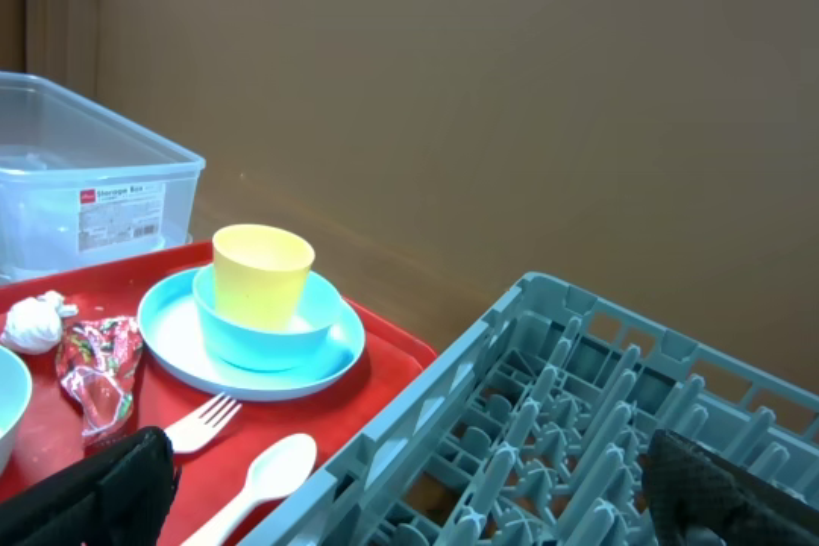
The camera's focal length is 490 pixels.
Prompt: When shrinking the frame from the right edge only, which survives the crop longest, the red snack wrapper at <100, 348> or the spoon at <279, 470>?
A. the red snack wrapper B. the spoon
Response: A. the red snack wrapper

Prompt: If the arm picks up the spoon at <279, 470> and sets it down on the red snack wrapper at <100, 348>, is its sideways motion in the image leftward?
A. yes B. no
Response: A. yes

